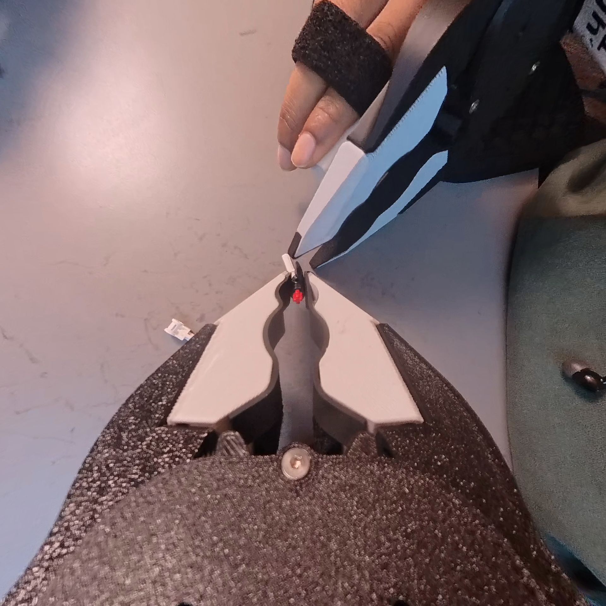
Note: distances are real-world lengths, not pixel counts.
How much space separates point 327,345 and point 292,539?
0.057m

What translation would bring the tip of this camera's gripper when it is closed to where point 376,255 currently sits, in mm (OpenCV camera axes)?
(54, -21, 35)

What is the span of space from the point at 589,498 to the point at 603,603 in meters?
0.098

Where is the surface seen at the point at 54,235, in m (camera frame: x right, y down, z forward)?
(-0.141, -0.038, 0.145)

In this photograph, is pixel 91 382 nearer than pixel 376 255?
Yes

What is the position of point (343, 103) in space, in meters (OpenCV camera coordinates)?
(0.018, -0.089, 0.113)

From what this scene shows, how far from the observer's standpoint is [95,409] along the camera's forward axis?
0.141 m

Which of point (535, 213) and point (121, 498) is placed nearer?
point (121, 498)

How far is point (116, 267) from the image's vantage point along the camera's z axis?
0.150 m

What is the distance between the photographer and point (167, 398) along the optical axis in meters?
0.069

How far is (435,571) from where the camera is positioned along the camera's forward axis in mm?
39

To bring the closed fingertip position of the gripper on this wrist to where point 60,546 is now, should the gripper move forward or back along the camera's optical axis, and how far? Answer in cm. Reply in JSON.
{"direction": "back", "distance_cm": 10.8}

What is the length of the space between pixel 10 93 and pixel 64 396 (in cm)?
17.6

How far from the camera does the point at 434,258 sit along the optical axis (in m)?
0.198

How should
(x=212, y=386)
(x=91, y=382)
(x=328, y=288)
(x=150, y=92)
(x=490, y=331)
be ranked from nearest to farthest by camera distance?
(x=212, y=386), (x=328, y=288), (x=91, y=382), (x=150, y=92), (x=490, y=331)

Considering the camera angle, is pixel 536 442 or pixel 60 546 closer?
pixel 60 546

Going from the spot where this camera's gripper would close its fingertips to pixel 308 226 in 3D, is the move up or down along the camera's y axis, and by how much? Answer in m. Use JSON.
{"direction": "up", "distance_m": 0.027}

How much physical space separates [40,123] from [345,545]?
0.240m

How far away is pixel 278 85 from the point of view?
184 mm

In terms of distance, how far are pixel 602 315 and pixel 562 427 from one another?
0.077 metres

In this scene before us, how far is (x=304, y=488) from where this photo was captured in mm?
49

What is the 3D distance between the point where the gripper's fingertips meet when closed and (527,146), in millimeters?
219

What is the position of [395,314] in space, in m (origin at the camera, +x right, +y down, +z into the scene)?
(0.068, 0.009, 0.186)

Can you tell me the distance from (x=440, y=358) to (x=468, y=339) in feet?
0.098

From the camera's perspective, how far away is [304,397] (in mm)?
166

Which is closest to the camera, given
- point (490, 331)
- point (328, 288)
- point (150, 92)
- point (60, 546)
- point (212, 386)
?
point (60, 546)

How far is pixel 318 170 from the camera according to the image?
136 millimetres
